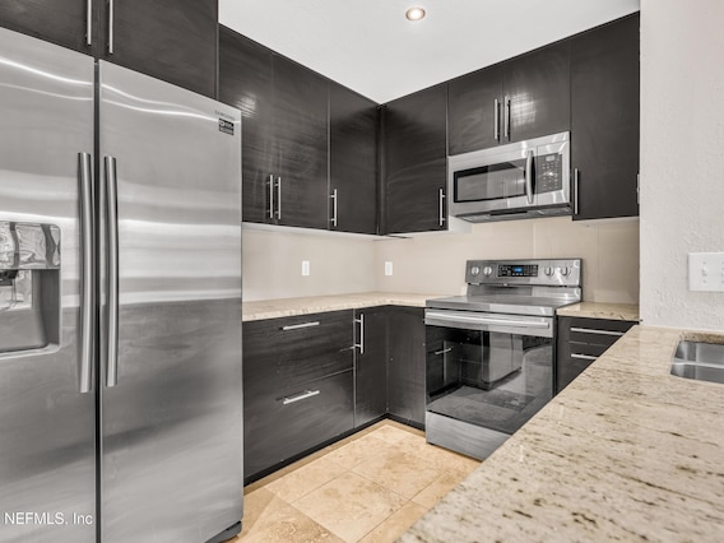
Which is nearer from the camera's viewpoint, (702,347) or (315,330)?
(702,347)

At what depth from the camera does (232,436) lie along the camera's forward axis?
1645mm

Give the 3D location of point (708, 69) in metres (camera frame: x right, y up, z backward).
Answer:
(1.10, 0.64, -1.26)

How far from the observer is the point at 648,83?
4.54 feet

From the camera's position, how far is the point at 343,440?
2.54 metres

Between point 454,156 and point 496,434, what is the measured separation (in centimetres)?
173

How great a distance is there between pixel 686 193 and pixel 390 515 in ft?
5.68

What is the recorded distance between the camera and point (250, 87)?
2148 millimetres

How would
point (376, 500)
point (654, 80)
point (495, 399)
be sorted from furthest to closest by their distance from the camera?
point (495, 399) → point (376, 500) → point (654, 80)

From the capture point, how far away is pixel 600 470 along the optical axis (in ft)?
1.44

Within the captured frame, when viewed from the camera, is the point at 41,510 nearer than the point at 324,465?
Yes

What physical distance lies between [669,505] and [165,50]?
1.85 metres

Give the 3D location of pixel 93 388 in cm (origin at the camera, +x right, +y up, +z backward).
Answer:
(-84, -36, -124)

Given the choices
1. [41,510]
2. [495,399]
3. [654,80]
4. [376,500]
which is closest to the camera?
[41,510]

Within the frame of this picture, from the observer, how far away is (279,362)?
2.11 metres

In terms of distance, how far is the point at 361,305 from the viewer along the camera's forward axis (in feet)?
8.35

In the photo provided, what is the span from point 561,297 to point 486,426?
0.91 metres

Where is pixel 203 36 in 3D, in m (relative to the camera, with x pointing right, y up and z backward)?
(-0.64, 0.95, -1.61)

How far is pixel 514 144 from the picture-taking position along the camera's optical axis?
2362 millimetres

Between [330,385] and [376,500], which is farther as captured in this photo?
[330,385]

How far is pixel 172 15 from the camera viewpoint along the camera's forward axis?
1.51 m

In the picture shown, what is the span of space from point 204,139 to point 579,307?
1990 millimetres

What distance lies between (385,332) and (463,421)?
0.75m
